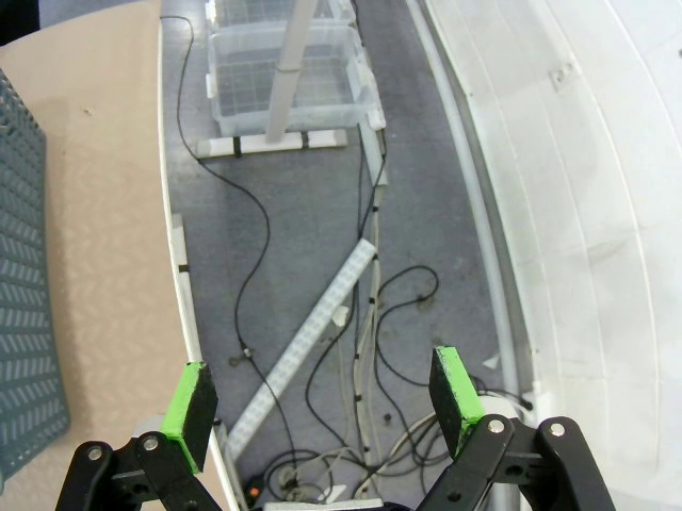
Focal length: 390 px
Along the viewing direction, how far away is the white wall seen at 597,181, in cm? Its depth is about 88.8 centimetres.
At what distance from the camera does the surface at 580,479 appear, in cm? It's about 6.3 centimetres away.
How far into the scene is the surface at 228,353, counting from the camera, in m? Maybe 1.129 metres.
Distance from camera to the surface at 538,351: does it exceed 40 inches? yes
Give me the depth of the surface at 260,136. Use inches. It's 47.8 inches away.
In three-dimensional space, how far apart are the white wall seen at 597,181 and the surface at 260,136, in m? About 1.041 metres apart.
